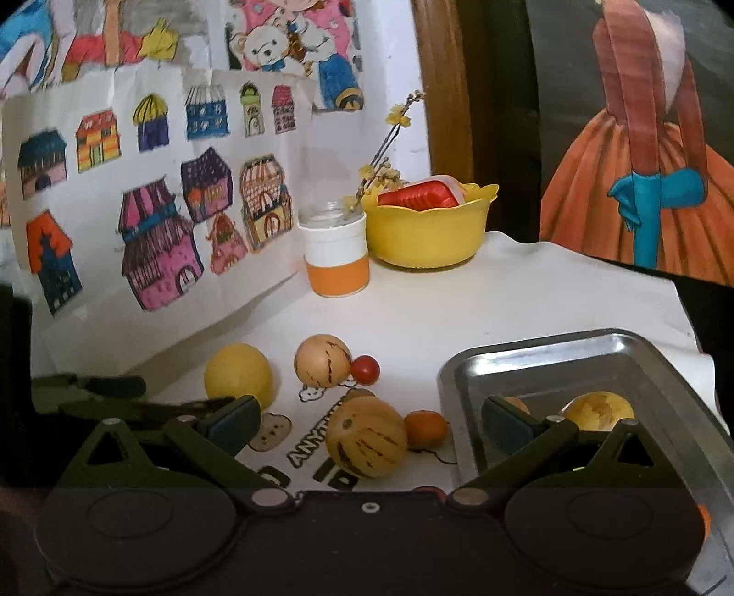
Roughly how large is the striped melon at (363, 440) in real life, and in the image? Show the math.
Actual span ≈ 4.6 cm
Edge pixels: (338, 466), (395, 409)
Span in pixels = √((395 - 338)² + (466 - 409)²) = 81 px
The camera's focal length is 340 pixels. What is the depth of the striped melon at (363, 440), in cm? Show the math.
Distance = focal length × actual span / span in pixels = 340 × 4.6 / 81 = 19.3 cm
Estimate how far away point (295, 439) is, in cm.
23.4
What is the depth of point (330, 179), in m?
0.448
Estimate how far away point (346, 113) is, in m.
0.444
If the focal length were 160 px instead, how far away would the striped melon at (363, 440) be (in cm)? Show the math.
Distance = focal length × actual span / span in pixels = 160 × 4.6 / 81 = 9.1 cm
